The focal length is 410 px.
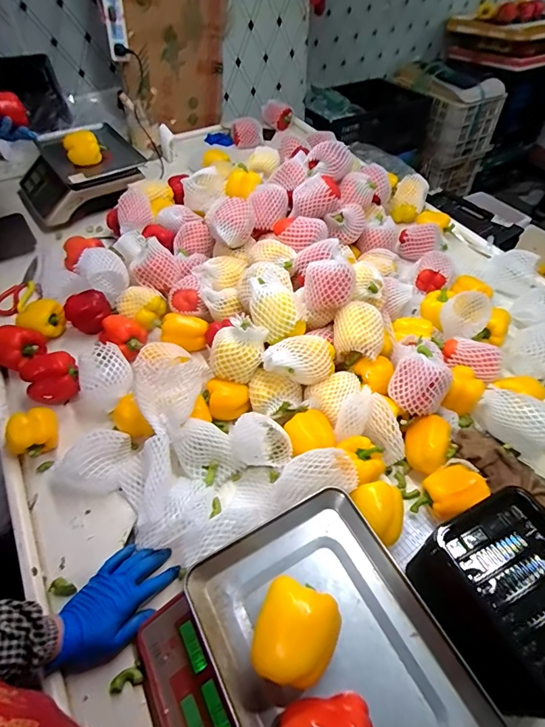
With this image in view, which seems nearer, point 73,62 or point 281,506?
point 281,506

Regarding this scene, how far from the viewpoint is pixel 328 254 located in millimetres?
849

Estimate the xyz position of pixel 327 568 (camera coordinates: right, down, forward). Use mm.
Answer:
(70, 259, 524)

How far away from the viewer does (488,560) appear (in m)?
0.475

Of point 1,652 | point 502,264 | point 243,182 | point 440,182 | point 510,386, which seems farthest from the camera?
point 440,182

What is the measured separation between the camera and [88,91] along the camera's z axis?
69.79 inches

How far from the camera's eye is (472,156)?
237.2cm

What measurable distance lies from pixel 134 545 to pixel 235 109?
5.591 ft

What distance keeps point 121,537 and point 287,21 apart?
1870 mm

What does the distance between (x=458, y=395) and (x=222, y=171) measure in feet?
3.256

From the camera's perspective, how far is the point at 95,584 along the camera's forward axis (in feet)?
1.896

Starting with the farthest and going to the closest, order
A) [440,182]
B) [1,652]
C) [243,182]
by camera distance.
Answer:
[440,182], [243,182], [1,652]

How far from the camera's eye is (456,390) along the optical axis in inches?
29.66

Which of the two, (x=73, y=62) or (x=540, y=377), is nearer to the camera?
(x=540, y=377)

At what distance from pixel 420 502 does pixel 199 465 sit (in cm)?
36.3

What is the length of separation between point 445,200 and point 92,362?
1608mm

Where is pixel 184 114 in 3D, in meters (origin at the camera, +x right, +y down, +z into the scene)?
(-0.338, -0.961, 1.596)

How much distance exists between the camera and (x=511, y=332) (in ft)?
2.923

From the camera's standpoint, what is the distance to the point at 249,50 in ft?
5.234

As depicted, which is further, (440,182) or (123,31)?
(440,182)

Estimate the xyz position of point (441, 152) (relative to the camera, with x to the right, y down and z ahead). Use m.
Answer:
(0.910, -1.136, 2.232)

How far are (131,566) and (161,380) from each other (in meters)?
0.279

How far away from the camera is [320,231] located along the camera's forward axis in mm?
924
